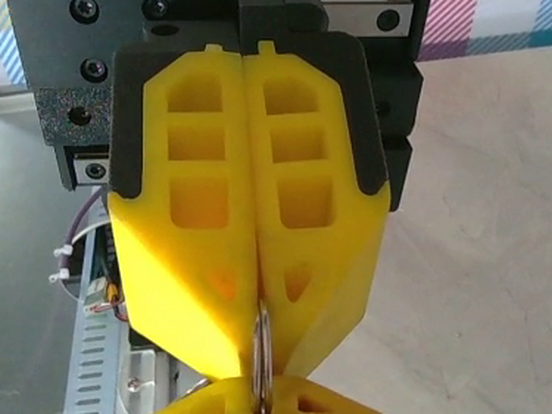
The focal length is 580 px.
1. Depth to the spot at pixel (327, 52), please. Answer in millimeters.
about 120 millimeters
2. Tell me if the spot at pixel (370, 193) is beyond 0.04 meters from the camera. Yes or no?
yes
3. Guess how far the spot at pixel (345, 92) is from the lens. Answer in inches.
about 4.5 inches
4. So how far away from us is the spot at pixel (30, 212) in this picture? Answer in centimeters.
about 57.6 centimeters
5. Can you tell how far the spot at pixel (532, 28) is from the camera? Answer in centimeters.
about 78.0 centimeters
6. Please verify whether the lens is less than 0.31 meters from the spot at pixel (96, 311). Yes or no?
no
